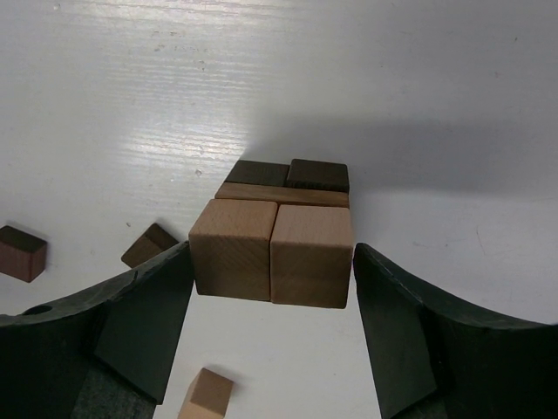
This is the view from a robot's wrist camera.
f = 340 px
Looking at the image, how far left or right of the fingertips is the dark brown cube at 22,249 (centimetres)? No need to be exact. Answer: 17 centimetres to the left
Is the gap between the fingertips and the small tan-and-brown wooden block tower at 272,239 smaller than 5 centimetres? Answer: yes
